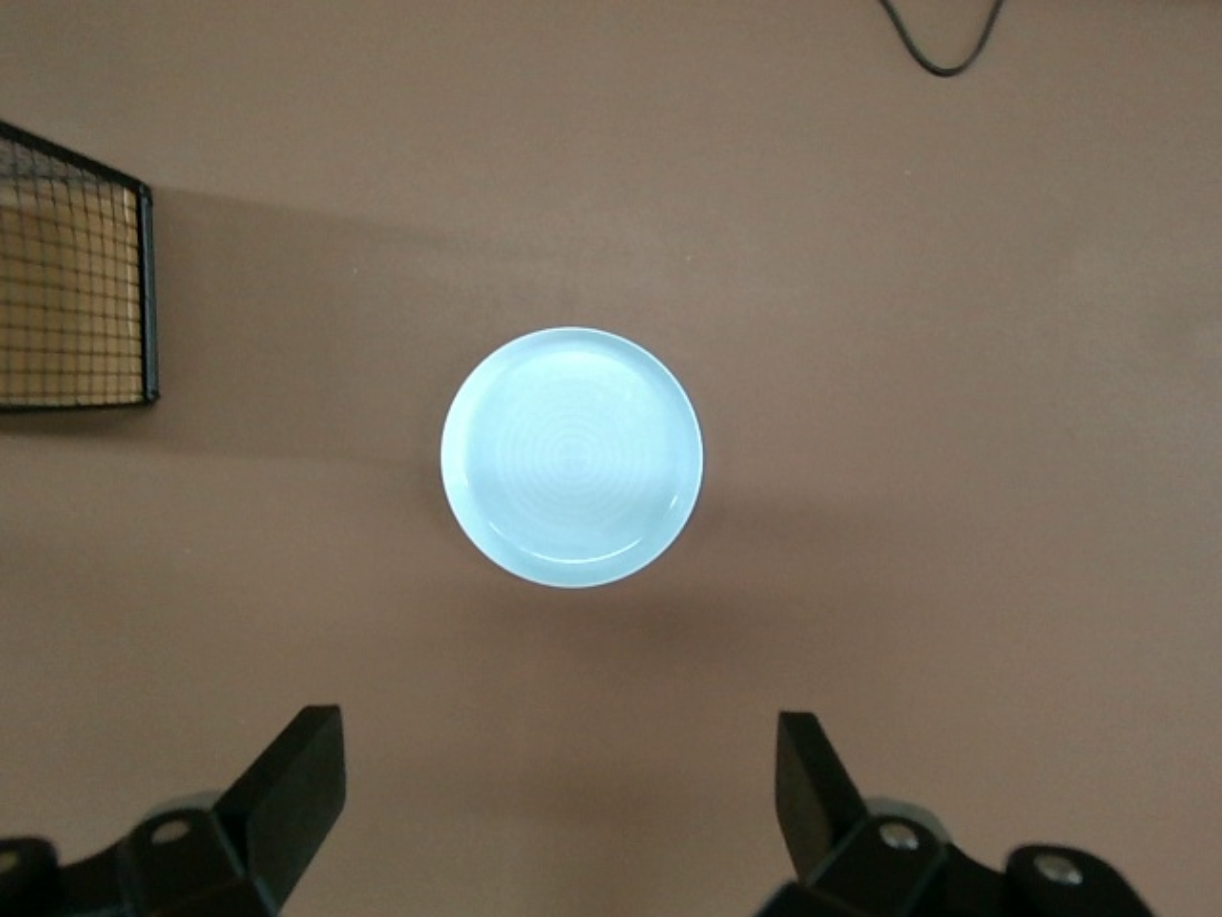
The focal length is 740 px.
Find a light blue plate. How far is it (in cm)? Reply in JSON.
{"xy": [569, 440], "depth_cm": 53.3}
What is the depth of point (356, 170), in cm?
51.3
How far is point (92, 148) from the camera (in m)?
0.51
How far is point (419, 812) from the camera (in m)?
0.58
